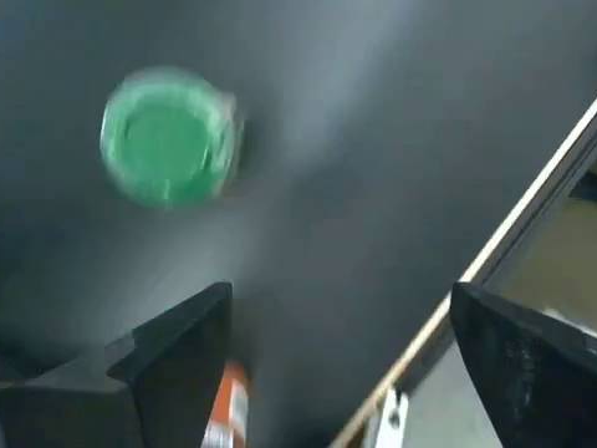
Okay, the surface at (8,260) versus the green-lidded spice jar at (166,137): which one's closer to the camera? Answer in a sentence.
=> The green-lidded spice jar at (166,137) is nearer the lens.
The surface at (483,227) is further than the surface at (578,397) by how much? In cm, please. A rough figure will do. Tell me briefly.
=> by 21cm
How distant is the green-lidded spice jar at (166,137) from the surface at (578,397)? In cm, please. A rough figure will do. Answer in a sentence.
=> They're about 13cm apart.
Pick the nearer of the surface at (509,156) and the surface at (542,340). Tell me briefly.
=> The surface at (542,340), by the look of it.
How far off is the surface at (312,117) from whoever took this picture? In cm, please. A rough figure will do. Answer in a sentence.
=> Its depth is about 25cm.
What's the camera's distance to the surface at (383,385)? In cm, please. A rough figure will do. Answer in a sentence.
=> The depth is 30cm.
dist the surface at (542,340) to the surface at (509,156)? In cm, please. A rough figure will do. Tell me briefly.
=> About 22cm, straight-line.
